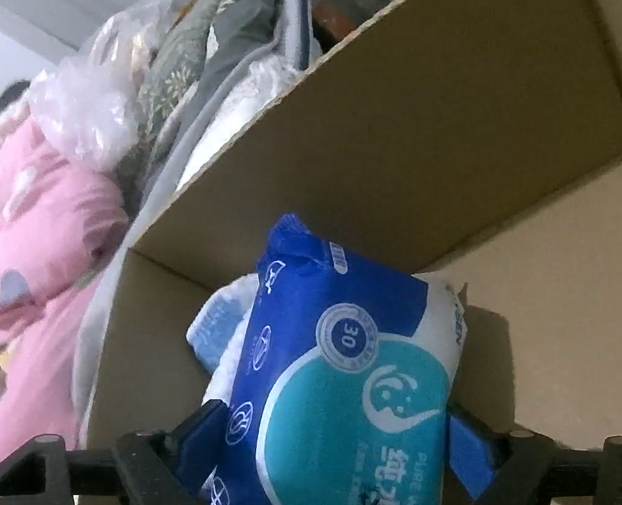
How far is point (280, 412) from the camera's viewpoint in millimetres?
117

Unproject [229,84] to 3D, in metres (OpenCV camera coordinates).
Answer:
(-0.080, -0.165, 0.427)

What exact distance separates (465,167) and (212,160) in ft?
0.31

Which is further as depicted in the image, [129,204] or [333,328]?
[129,204]

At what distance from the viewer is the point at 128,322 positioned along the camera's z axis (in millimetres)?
178

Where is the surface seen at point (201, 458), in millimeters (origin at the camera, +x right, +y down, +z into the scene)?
(-31, 55, 114)

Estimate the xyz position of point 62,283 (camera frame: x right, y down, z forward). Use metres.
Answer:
(-0.254, 0.025, 0.424)

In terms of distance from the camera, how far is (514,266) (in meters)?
0.18

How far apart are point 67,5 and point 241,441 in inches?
121.20

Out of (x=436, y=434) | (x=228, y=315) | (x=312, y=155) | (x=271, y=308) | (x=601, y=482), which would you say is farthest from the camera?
(x=228, y=315)

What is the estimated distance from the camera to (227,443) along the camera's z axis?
0.12 meters

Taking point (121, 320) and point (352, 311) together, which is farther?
point (121, 320)

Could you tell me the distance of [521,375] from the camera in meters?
0.15

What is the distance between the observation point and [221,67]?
1.543ft

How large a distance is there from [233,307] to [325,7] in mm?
1257

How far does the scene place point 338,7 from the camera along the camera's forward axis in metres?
1.33

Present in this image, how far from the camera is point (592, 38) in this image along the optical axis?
0.405ft

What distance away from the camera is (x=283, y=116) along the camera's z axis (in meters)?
0.15

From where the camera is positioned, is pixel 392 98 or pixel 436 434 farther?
pixel 392 98

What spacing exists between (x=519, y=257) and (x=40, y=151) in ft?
2.05

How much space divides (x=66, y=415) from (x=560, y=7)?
0.37 m

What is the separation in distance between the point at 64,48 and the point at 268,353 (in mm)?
3050

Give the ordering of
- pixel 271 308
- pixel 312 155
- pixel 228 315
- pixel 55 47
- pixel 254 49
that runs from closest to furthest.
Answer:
pixel 271 308 → pixel 312 155 → pixel 228 315 → pixel 254 49 → pixel 55 47
